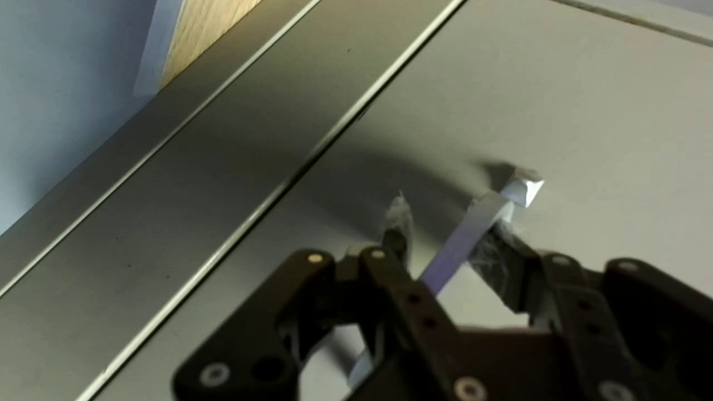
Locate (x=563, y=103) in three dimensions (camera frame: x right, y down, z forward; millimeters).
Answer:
(102, -48, 203)

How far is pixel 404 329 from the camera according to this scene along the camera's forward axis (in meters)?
0.091

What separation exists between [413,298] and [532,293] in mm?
30

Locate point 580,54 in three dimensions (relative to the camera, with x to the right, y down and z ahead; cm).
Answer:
(11.6, -7.7, 21.4)

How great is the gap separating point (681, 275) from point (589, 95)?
93 millimetres

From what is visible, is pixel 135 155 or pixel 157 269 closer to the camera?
pixel 157 269

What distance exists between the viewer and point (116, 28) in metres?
0.251

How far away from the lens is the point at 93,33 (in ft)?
0.796

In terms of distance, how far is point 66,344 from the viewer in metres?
0.195

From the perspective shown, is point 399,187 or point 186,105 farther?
point 186,105

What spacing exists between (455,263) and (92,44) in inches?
9.71

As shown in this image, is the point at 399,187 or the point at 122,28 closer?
the point at 399,187

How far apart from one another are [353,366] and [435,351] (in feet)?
0.291

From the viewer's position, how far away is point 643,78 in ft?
0.654

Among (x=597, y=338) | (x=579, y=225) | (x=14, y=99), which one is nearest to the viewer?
(x=597, y=338)

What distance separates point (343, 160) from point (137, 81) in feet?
0.521

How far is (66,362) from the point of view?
0.191 m

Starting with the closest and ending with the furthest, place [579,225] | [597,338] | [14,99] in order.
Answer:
1. [597,338]
2. [579,225]
3. [14,99]

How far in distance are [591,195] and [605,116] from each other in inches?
1.73

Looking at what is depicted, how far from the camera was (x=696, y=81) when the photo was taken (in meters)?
0.192

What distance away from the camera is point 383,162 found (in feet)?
0.689

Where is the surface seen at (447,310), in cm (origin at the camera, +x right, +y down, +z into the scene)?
(2.0, 2.5, 9.3)

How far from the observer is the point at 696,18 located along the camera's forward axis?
0.206 m
